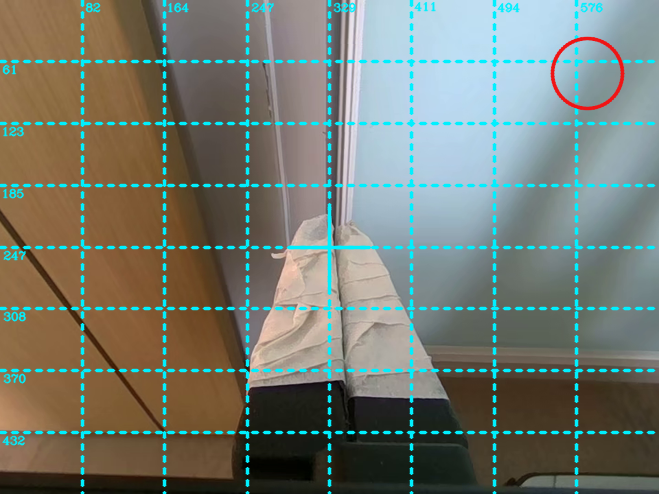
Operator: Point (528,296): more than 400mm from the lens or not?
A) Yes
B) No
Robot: A)
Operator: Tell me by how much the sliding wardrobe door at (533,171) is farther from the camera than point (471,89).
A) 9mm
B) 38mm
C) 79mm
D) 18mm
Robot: C)
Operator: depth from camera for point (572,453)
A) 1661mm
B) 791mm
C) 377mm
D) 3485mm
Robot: B)
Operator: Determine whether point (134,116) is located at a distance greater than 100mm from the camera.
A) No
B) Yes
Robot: B)
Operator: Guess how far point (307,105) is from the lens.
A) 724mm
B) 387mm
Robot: B)
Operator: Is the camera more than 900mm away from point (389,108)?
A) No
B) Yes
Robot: A)
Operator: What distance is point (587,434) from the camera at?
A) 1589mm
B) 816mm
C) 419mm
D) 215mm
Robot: B)
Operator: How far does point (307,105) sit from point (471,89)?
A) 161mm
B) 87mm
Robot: A)
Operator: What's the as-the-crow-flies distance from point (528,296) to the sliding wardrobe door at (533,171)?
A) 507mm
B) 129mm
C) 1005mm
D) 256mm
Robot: D)
